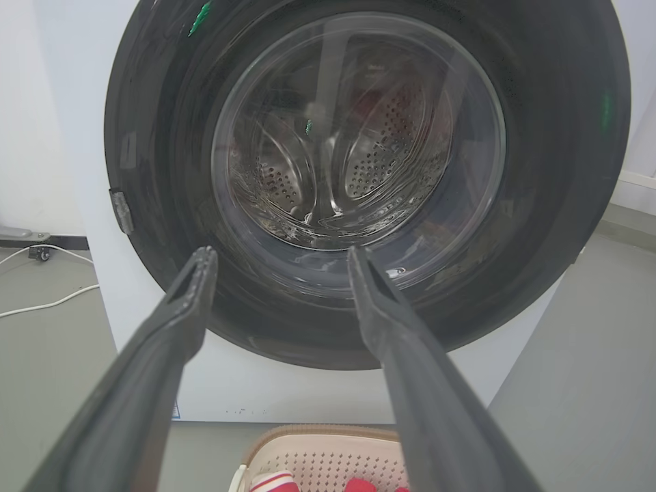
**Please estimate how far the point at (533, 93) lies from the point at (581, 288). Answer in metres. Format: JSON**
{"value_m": 1.058}

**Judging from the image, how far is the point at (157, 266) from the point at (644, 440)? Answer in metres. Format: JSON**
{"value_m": 0.940}

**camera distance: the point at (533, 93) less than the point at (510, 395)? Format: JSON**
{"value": true}

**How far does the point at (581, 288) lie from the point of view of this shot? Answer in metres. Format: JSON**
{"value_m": 1.133}

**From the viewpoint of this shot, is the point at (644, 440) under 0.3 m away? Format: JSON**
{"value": false}

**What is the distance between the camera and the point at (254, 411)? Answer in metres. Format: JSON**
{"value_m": 0.598}

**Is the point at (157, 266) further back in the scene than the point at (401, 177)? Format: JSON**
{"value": false}

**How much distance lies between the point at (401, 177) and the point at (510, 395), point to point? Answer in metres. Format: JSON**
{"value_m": 0.596}

